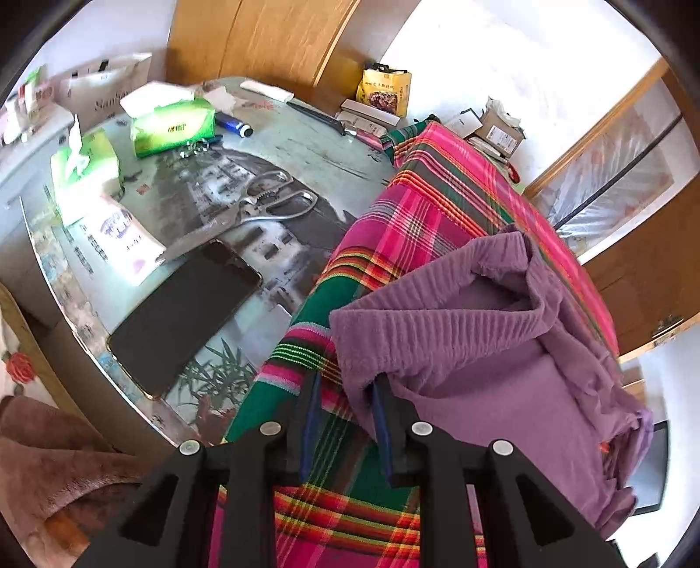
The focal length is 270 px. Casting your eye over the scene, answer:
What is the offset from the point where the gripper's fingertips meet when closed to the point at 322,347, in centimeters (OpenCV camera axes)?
(-1.3, -1.4, 0.8)

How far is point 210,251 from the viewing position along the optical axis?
0.252 metres

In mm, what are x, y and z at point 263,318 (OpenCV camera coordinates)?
(-82, 12, 255)

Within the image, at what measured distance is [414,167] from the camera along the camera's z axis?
25.3 cm

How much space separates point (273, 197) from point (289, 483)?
329 mm

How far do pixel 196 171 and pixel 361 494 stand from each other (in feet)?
1.301

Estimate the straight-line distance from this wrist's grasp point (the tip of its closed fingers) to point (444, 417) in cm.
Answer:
6.1

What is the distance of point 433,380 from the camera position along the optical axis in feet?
0.450

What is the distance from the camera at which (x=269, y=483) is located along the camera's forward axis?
6.0cm

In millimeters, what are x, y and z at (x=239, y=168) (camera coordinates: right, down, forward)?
(-153, -196, 322)

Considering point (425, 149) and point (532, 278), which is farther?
point (425, 149)

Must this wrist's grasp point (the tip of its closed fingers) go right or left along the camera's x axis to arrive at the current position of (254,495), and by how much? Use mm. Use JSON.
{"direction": "left", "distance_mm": 23}

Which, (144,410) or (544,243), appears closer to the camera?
(144,410)

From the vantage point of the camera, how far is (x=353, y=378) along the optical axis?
11.5 cm

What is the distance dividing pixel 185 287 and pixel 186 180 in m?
0.168

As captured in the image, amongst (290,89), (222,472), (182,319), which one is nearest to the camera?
(222,472)

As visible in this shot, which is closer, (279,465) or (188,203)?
(279,465)

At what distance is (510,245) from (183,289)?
293mm

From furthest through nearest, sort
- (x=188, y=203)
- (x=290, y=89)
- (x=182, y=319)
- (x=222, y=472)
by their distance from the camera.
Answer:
(x=290, y=89) → (x=188, y=203) → (x=182, y=319) → (x=222, y=472)

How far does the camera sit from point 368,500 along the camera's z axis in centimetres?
11.2

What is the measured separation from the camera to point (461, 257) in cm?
15.9

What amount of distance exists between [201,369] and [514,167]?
1.437 meters

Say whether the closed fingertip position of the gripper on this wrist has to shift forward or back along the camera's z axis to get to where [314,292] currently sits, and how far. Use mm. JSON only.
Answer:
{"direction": "forward", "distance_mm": 37}

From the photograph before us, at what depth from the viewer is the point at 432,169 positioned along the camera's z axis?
27.1 centimetres

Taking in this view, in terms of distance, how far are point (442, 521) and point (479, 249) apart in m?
0.169

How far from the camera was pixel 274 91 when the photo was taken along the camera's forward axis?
44.0 centimetres

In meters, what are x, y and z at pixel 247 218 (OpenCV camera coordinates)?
(-0.116, -0.103, 0.287)
